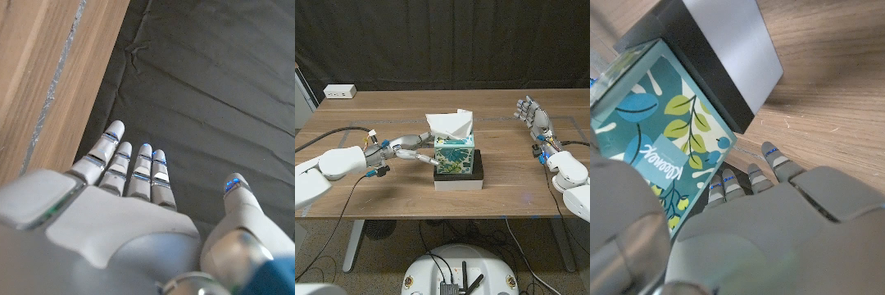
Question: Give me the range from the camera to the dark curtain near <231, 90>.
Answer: 60.4 cm

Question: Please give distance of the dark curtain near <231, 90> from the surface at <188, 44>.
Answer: 20.0 cm

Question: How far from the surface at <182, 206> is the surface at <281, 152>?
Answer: 40.8 cm

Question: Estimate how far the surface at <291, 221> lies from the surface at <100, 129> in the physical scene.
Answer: 73.6 cm

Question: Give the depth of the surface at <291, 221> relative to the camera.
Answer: 61.5 cm

